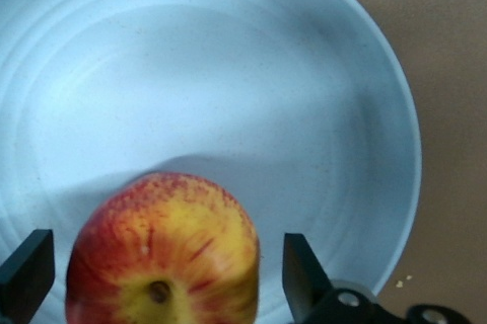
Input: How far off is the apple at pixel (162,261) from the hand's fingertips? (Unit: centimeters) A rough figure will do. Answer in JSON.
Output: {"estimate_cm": 4}
